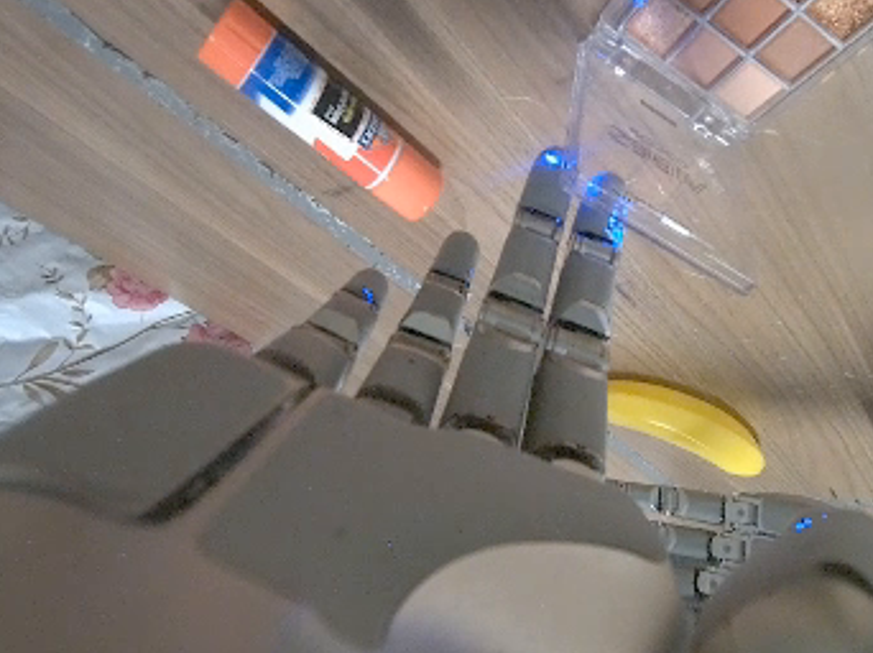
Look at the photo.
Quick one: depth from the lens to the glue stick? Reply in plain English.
The depth of the glue stick is 21.6 cm.
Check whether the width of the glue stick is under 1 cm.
No.
